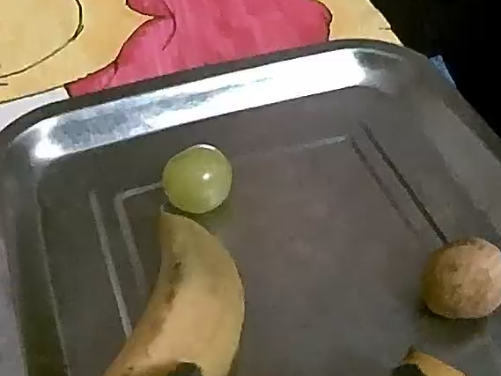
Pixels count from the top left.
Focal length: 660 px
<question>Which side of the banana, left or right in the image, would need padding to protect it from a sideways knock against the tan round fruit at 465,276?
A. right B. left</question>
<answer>A.</answer>
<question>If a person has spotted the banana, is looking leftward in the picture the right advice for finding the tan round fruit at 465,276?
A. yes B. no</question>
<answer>B.</answer>
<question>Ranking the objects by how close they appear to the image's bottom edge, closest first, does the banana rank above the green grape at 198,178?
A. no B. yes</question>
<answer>B.</answer>
